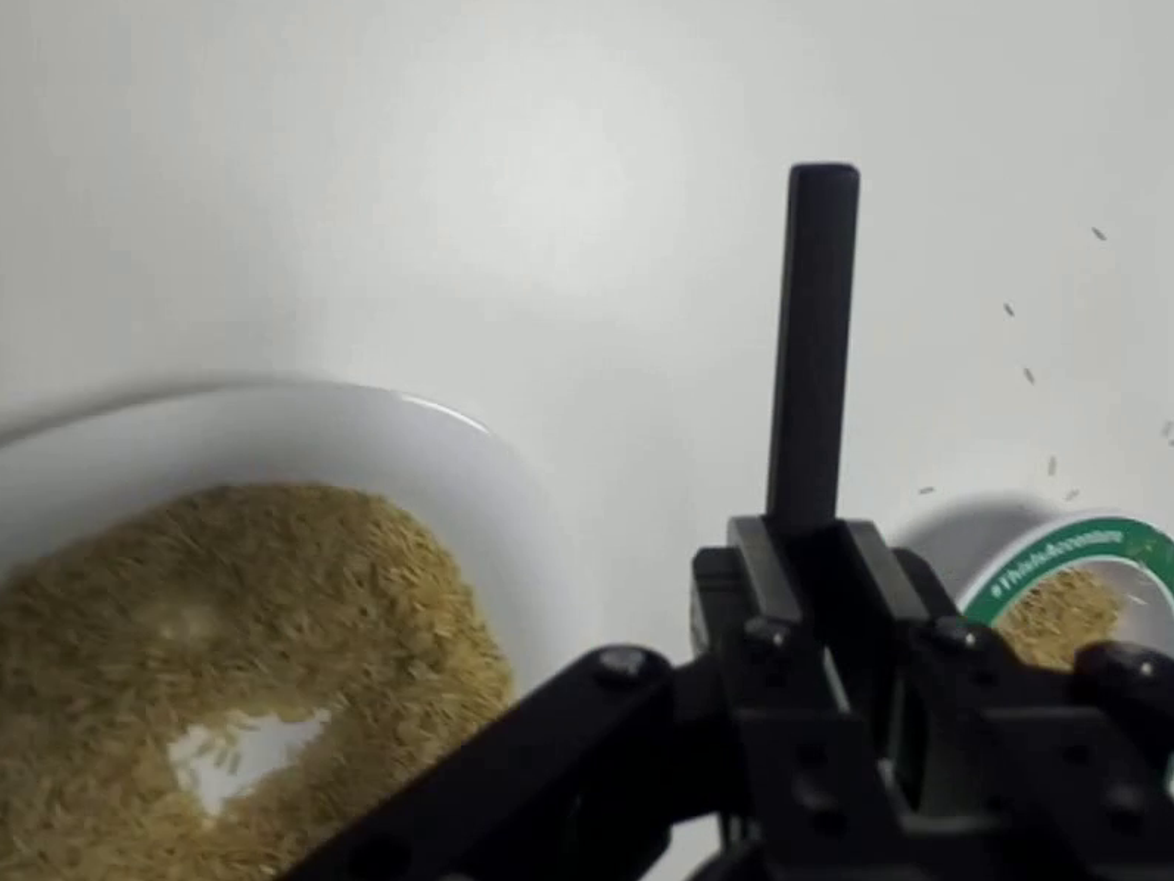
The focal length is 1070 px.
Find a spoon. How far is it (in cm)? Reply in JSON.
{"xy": [815, 342], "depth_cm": 16.0}
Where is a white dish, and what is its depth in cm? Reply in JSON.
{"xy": [346, 430], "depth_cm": 32.3}
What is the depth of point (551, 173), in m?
0.337
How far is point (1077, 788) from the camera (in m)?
0.095
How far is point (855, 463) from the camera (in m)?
0.411
